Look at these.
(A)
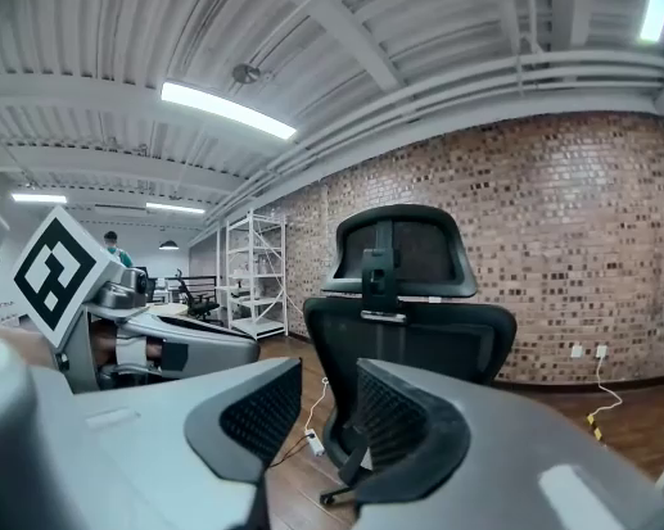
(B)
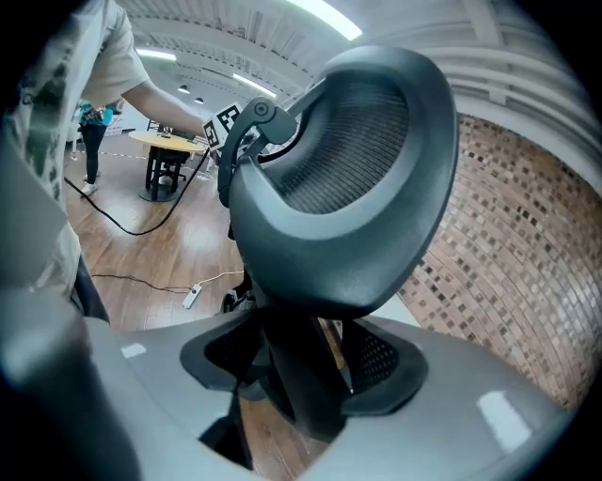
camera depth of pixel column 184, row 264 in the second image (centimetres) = 103
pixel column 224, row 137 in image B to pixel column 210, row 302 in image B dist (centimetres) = 114
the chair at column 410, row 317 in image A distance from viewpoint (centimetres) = 36
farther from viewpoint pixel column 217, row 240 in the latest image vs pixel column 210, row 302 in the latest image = pixel column 217, row 240 in the latest image
